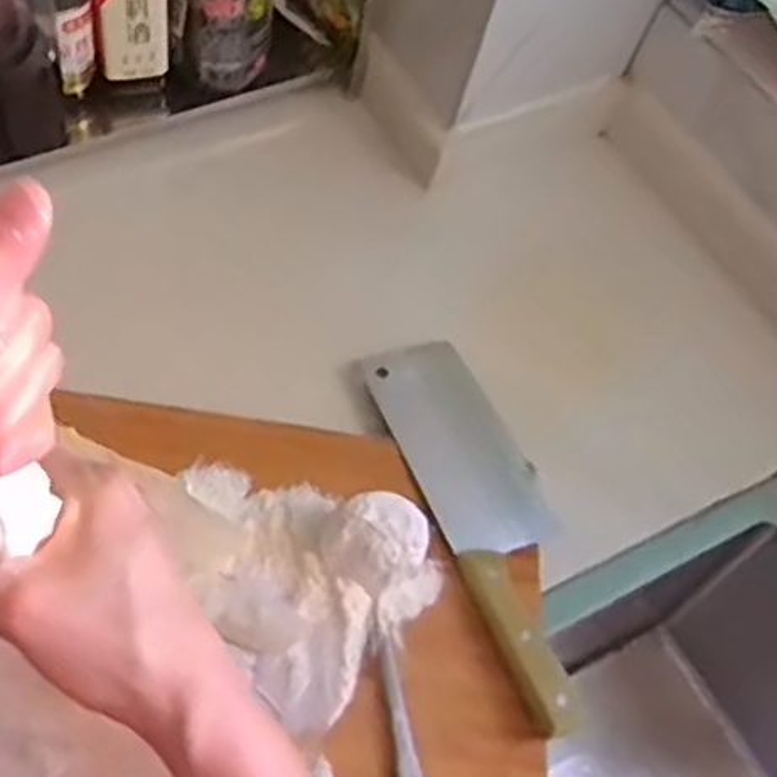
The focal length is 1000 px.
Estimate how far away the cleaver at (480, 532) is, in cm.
67.6
